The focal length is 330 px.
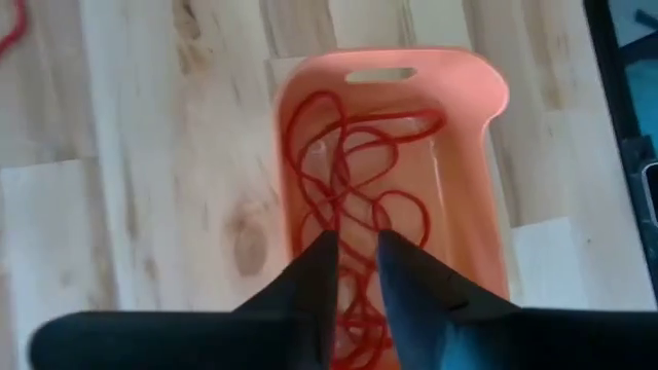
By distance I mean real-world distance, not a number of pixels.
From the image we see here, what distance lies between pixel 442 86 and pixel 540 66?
0.108m

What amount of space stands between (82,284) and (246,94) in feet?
0.406

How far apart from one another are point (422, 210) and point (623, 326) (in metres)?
0.155

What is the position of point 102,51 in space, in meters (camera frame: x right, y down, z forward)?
(-0.118, -0.070, 0.170)

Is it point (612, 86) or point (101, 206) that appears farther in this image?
point (612, 86)

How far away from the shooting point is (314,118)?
172 millimetres

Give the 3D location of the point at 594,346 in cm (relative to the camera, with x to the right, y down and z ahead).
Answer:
(2.9, 1.7, 3.6)

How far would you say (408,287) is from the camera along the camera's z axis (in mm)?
75

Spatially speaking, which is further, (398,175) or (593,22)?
(593,22)

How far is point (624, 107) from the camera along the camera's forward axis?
8.94 inches

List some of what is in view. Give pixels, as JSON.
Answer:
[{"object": "red bands", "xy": [356, 211]}]

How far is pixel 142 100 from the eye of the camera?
0.171 meters

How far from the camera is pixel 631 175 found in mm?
218

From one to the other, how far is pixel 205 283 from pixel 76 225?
6.7cm

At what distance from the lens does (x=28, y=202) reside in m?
0.157

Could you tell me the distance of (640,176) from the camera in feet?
0.697

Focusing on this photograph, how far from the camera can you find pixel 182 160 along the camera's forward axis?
0.172 metres

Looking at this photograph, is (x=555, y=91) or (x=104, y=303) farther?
(x=555, y=91)
